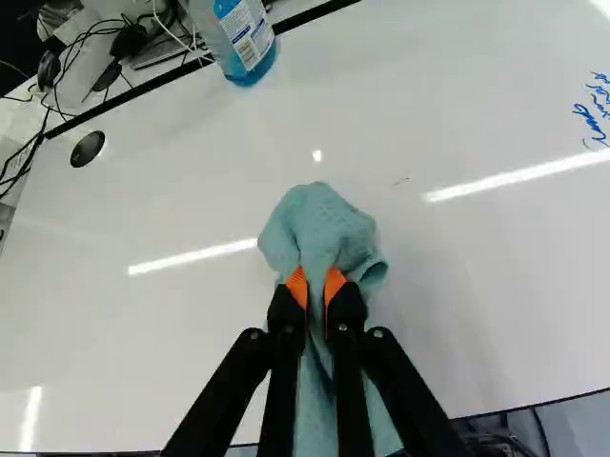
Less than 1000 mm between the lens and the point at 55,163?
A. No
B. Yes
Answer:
B
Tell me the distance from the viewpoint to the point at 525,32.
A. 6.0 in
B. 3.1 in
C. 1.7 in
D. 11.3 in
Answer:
D
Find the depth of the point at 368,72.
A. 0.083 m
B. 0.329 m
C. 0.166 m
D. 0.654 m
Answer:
B
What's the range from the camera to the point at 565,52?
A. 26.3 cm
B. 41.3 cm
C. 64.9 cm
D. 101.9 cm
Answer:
A
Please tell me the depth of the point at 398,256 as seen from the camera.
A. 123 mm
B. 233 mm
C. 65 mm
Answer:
B
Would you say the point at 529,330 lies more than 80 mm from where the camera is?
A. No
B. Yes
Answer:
B
